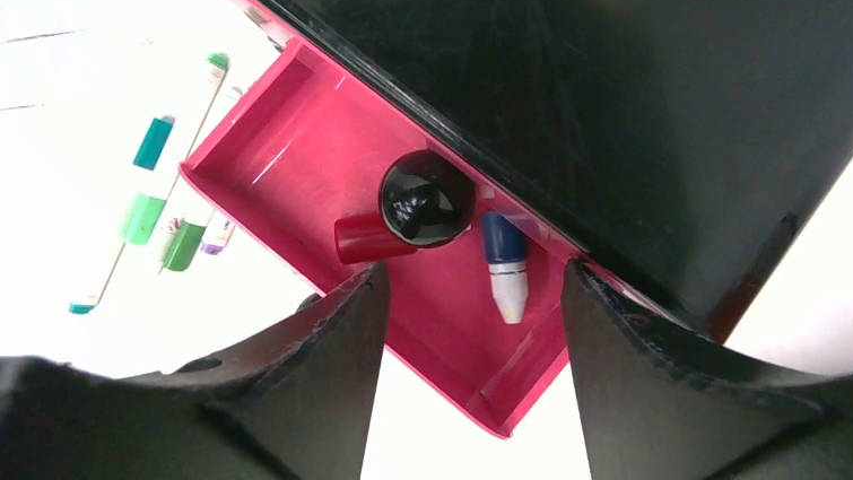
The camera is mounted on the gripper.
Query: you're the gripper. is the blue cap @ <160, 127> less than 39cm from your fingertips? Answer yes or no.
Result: yes
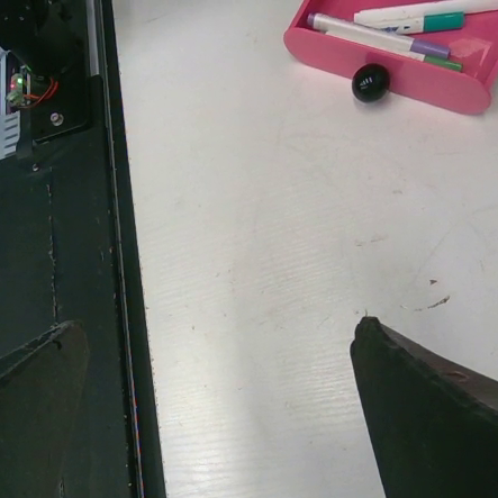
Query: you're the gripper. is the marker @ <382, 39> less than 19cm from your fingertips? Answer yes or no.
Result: no
